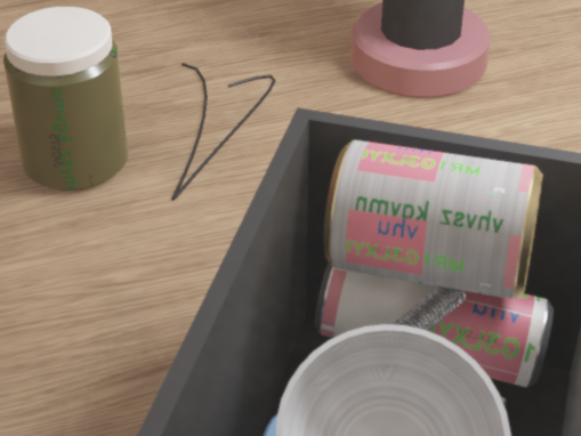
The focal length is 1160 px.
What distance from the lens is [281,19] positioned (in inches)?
44.13

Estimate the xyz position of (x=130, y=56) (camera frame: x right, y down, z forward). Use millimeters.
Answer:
(-149, -151, 1071)

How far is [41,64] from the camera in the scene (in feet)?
2.753

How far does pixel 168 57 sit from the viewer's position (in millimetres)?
1069

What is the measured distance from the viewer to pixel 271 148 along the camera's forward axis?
0.961 m

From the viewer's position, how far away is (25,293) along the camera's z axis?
2.716 ft

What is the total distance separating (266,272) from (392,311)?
0.078m

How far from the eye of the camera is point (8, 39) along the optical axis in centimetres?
85.9

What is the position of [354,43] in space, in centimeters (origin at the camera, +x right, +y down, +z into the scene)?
(5.7, -15.5, 103.4)

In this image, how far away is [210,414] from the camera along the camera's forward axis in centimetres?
59.6

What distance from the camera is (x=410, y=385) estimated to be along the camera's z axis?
607 millimetres
